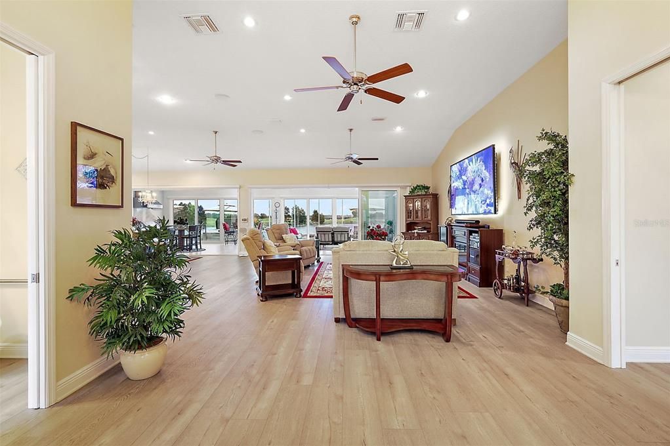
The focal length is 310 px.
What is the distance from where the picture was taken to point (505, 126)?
5000mm

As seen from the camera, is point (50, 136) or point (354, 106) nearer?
point (50, 136)

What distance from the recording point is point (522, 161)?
4512 mm

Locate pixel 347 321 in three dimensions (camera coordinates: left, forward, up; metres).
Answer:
(-0.14, 3.31, -1.07)

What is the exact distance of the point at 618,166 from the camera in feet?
7.75

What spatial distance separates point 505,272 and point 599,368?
110 inches

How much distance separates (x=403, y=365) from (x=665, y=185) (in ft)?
8.48

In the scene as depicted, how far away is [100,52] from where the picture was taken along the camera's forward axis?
2317 millimetres

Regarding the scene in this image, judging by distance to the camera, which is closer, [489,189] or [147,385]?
[147,385]

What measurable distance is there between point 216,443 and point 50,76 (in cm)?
241

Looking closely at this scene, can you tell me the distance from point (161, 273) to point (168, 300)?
22 centimetres

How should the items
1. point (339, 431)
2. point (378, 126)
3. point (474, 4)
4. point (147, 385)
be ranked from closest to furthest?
1. point (339, 431)
2. point (147, 385)
3. point (474, 4)
4. point (378, 126)

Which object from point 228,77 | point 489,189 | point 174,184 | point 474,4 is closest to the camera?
point 474,4

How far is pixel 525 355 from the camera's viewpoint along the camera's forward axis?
2609 millimetres

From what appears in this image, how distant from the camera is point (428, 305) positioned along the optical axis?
10.8 ft

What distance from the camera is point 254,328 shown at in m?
3.30

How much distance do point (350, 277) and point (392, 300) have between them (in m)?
0.62

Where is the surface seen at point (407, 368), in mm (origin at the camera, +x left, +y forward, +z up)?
(-566, 2392, -1143)

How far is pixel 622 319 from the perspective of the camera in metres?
2.39

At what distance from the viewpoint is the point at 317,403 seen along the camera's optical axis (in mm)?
1952

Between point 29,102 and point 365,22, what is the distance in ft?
9.74

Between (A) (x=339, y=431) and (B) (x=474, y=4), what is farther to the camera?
(B) (x=474, y=4)

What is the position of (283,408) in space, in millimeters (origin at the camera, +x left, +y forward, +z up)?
(319, 1909, -1157)
